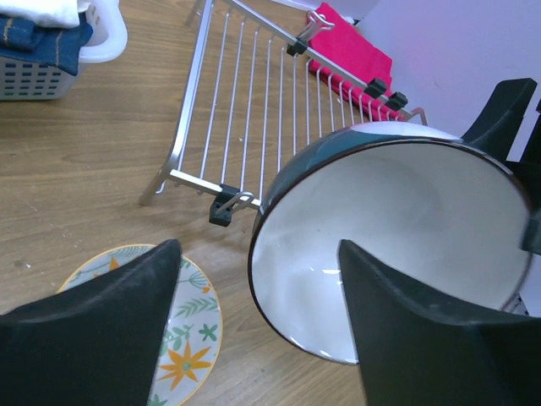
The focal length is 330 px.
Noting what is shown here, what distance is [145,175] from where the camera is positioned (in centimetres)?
35.0

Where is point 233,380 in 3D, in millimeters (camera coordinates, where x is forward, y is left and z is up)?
(318, 38, -168)

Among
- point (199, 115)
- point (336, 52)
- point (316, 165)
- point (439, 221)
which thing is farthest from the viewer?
point (336, 52)

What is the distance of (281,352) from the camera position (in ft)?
1.173

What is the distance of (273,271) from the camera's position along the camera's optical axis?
0.501ft

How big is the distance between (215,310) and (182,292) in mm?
36

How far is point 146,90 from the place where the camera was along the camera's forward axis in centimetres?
39.2

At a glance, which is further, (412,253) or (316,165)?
(412,253)

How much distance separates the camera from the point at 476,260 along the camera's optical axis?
14.2 cm

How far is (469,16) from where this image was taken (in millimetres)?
665

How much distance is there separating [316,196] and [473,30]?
2.424ft

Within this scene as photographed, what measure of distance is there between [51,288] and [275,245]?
221 millimetres

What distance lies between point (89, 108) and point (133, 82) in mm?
67

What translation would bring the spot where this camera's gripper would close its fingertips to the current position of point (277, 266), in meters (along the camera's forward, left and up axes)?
(0.005, -0.009, -0.009)

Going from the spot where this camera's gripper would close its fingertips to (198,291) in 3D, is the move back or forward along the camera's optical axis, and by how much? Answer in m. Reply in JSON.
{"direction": "forward", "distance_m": 0.126}

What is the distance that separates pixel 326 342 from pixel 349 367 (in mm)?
276

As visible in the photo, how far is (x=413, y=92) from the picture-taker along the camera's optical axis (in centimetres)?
77.4

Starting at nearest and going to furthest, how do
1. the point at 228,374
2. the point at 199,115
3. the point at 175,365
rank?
the point at 175,365
the point at 228,374
the point at 199,115

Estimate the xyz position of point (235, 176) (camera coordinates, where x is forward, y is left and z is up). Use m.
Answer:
(0.416, 0.047, 0.039)

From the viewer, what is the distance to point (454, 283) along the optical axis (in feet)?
0.494

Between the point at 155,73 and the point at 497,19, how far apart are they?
652mm

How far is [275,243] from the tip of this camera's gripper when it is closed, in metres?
0.008

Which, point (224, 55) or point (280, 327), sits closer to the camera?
point (280, 327)

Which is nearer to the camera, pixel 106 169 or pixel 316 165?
pixel 316 165

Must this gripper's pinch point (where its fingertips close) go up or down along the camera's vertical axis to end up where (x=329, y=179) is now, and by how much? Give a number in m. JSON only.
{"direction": "up", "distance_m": 0.030}

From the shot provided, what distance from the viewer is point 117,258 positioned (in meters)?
0.247

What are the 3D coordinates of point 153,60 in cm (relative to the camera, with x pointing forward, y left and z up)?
(41.5, 15.1, 18.5)
